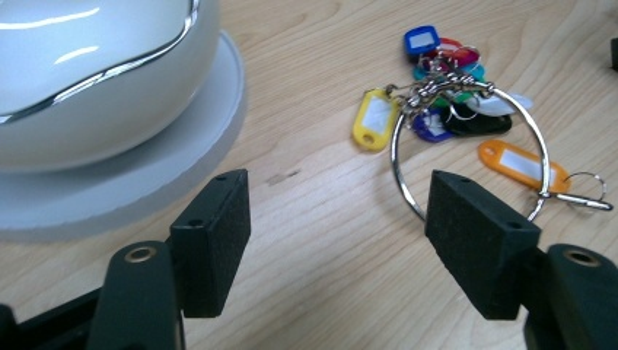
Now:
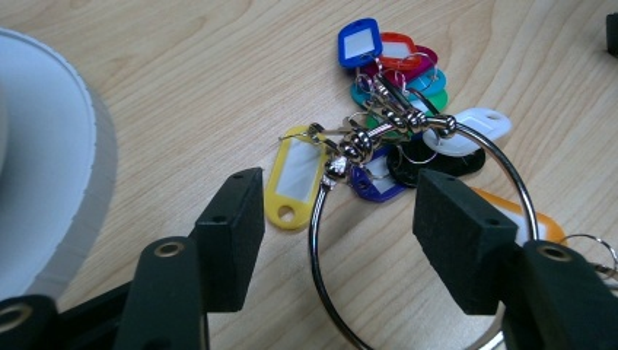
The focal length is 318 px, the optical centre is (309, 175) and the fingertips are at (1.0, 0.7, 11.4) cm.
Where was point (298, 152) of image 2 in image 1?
[375, 104]
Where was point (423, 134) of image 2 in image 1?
[466, 102]
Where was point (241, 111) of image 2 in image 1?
[333, 76]
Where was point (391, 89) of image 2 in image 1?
[448, 64]
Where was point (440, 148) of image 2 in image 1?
[480, 109]
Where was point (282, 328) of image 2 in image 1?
[365, 207]
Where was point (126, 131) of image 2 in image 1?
[252, 79]
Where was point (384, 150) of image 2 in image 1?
[437, 111]
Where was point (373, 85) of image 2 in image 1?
[433, 64]
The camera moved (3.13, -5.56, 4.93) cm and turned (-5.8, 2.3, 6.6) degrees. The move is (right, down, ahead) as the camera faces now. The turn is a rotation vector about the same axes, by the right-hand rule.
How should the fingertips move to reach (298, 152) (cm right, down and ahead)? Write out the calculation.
In image 1: (375, 104)
Lens distortion: small
With the camera's turn undone = (375, 104) rotated by (5.8, -2.3, -6.6) degrees = (353, 63)
Shift in y = 63 - 152 = -89 px
Pixels from centre = 63 - 175 = -112 px
Depth = (focal length · move down - pixels from centre · move ahead) / shift = (318 · (-5.56) - (-112) · 4.93) / (-89) = (-1768.08 - (-552.16)) / (-89) = -1215.92 / (-89) = 13.7 cm
Right of the camera = (x - centre x) · depth / focal length = (298 - 309) · 13.7 / 318 = -0.5 cm
Down from the camera = (y - centre y) · depth / focal length = (152 - 175) · 13.7 / 318 = -1.0 cm
Offset = (right, down, depth) - fingertips = (-0.5, -1.0, 13.7) - (1.0, 0.7, 11.4) = (-1.5, -1.7, 2.3) cm
Between the fingers? no
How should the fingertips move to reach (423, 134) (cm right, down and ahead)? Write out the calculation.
In image 1: (466, 102)
Lens distortion: small
With the camera's turn undone = (466, 102) rotated by (5.8, -2.3, -6.6) degrees = (444, 52)
Shift in y = 52 - 134 = -82 px
Pixels from centre = 52 - 175 = -123 px
Depth = (focal length · move down - pixels from centre · move ahead) / shift = (318 · (-5.56) - (-123) · 4.93) / (-82) = (-1768.08 - (-606.39)) / (-82) = -1161.69 / (-82) = 14.2 cm
Right of the camera = (x - centre x) · depth / focal length = (423 - 309) · 14.2 / 318 = 5.1 cm
Down from the camera = (y - centre y) · depth / focal length = (134 - 175) · 14.2 / 318 = -1.8 cm
Offset = (right, down, depth) - fingertips = (5.1, -1.8, 14.2) - (1.0, 0.7, 11.4) = (4.1, -2.5, 2.8) cm
Between the fingers? no
